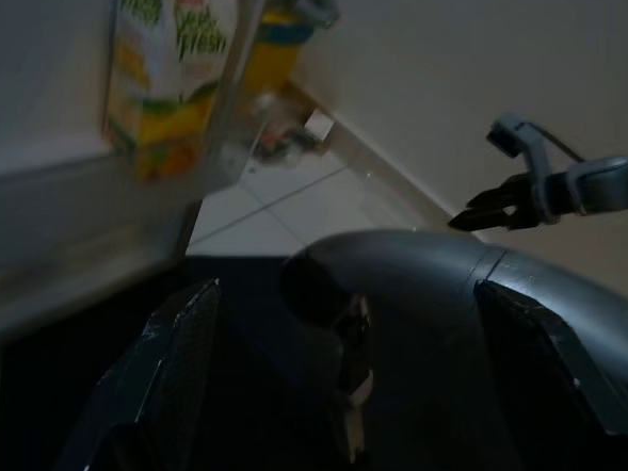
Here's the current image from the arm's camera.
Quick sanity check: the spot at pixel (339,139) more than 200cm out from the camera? nope
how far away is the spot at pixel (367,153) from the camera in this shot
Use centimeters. 120.3cm
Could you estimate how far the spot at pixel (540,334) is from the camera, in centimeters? 8.1cm
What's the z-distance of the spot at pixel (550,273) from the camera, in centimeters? 34.7cm
